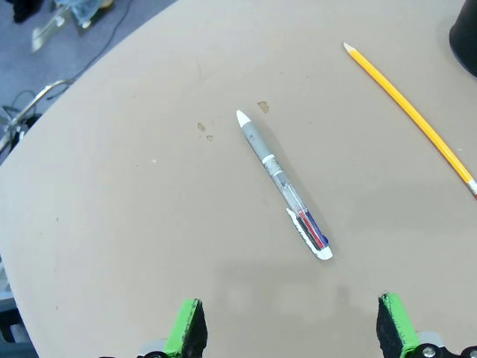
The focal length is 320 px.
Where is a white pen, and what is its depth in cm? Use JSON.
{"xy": [283, 183], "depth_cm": 25.4}
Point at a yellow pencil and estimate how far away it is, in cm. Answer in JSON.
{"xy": [411, 110], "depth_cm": 24.3}
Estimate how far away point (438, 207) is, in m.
0.24
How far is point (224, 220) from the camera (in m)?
0.26
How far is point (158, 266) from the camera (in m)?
0.27
